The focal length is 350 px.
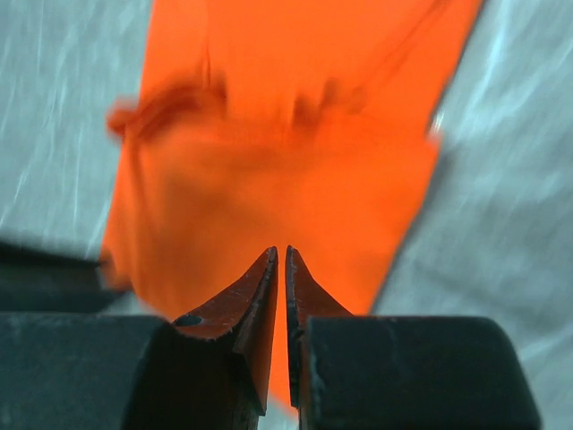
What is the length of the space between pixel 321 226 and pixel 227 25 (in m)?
0.149

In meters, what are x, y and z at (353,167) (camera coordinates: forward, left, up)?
(0.207, -0.035, 0.026)

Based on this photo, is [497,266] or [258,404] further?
[497,266]

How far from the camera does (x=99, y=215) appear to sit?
0.340 metres

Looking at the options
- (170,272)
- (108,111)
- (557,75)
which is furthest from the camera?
(108,111)

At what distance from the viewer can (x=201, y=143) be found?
257 mm

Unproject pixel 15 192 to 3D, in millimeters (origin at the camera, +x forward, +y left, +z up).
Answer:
(415, 331, 25)

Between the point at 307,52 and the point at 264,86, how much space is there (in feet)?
0.115

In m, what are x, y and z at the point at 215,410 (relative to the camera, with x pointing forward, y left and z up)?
(0.050, 0.011, -0.028)

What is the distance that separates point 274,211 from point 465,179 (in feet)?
0.383

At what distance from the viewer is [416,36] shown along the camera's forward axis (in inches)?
7.31

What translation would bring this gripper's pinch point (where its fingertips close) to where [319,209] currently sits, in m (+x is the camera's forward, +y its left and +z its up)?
(0.070, -0.021, 0.021)

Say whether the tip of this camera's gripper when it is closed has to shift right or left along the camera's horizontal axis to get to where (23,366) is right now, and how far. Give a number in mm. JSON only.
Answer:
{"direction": "left", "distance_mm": 19}

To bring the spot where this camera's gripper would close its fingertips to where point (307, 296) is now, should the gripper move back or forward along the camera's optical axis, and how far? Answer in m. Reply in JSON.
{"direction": "back", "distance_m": 0.057}

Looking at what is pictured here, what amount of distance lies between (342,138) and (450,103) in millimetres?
61

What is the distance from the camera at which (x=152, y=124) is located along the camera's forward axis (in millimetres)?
268

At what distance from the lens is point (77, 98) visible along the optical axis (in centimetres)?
33.6

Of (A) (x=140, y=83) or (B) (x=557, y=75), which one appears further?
(A) (x=140, y=83)

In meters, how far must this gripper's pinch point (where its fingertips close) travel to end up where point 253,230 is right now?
0.100

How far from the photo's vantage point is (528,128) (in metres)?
0.169

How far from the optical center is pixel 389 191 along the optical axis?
7.82 inches

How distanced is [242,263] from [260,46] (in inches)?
5.83

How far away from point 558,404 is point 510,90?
0.160m

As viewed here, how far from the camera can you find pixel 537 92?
0.545 ft

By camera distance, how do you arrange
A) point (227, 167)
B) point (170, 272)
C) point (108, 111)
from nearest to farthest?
point (227, 167) < point (170, 272) < point (108, 111)

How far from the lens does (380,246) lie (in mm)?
206

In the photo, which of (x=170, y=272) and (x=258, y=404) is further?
(x=170, y=272)
